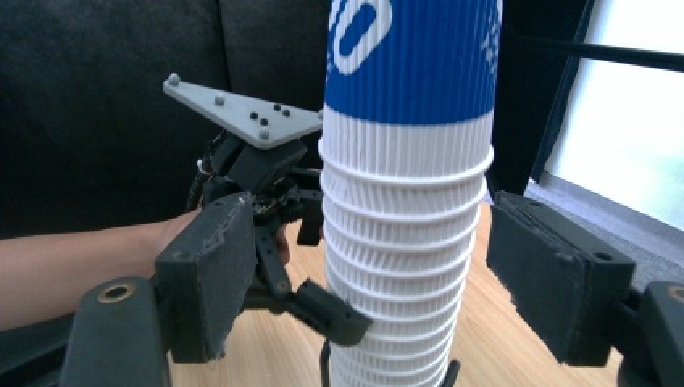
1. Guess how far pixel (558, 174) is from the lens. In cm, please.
183 centimeters, roughly.
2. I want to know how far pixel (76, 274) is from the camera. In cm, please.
That's 30 centimeters.
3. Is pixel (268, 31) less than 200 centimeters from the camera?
yes
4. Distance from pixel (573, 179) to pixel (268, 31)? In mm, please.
Looks like 1618 millimeters.
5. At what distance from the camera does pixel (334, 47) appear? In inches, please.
Looks like 5 inches.
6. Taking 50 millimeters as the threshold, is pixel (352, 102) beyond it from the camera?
yes
